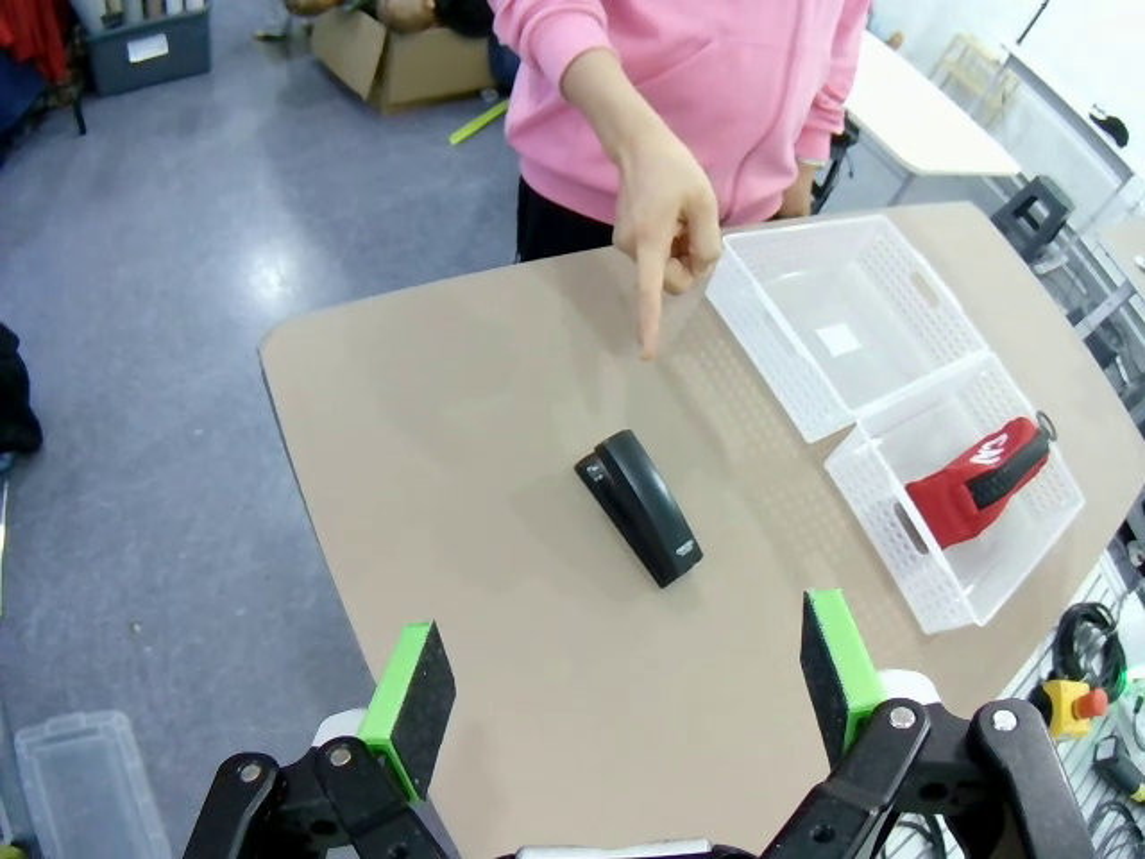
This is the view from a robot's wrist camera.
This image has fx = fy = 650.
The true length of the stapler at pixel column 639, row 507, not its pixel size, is 0.111 meters.
